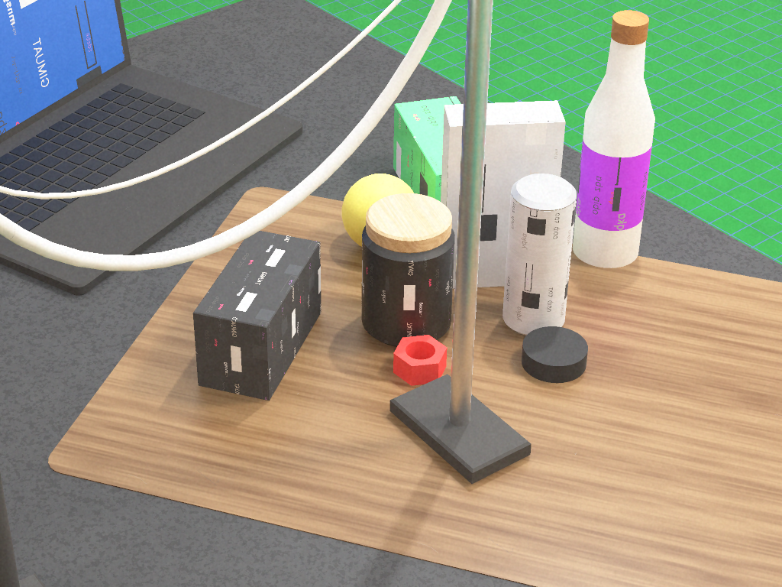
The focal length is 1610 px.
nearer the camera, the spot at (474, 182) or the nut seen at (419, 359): spot at (474, 182)
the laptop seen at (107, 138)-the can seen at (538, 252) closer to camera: can
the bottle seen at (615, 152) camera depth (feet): 4.5
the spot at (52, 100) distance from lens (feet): 5.4
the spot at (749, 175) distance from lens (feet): 10.2
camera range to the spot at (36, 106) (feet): 5.3
